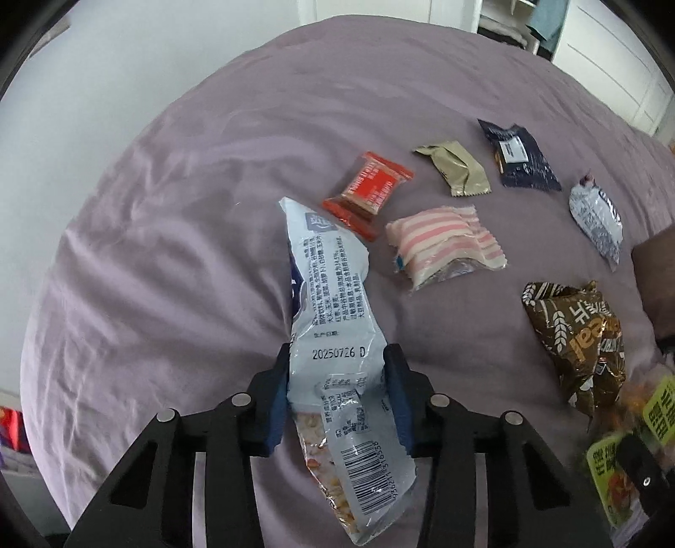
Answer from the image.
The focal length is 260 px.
distance camera pixel (162, 399)
Answer: around 9.8 centimeters
Report the depth value at pixel (286, 490).
Answer: around 8.3 centimeters
Determine whether pixel (238, 116) or pixel (518, 245) is closer to the camera.
Answer: pixel (518, 245)
Report the depth value at pixel (382, 449).
Answer: around 8.2 centimeters
Which is nearer to the camera, would you say: pixel (318, 417) or pixel (416, 427)?
Answer: pixel (416, 427)
How far would I have to move to get from pixel (382, 449) to pixel (518, 245) in a straight line?
Answer: around 14.1 centimeters
